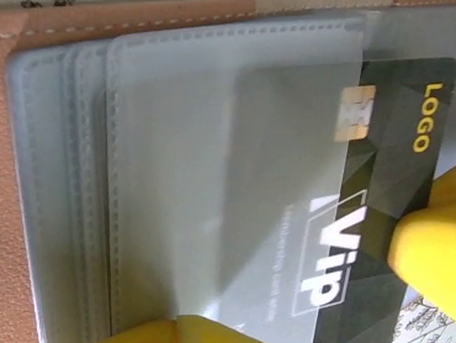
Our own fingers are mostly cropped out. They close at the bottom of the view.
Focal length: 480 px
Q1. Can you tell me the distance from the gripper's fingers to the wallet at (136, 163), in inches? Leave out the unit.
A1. 1.5

